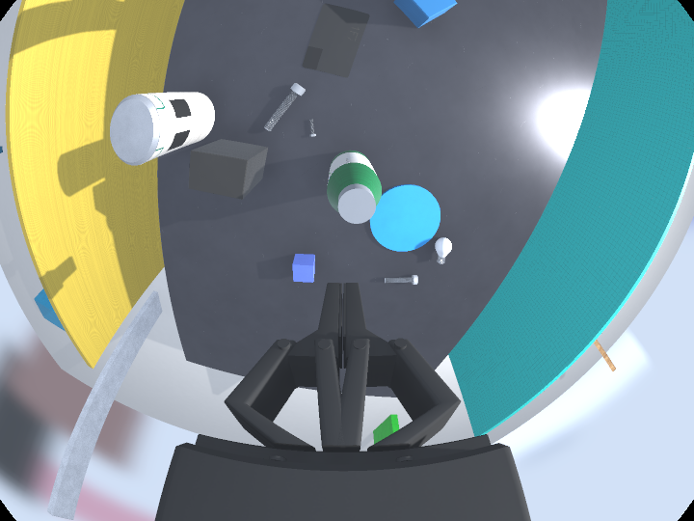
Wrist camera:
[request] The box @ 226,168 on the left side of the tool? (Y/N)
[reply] Y
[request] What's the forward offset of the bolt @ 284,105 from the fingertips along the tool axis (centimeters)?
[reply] 19.6
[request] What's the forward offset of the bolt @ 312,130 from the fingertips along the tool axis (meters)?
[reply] 0.206
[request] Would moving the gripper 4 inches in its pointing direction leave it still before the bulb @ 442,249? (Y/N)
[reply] Y
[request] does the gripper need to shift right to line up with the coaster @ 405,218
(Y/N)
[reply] Y
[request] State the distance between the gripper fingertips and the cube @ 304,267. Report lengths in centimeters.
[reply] 22.1
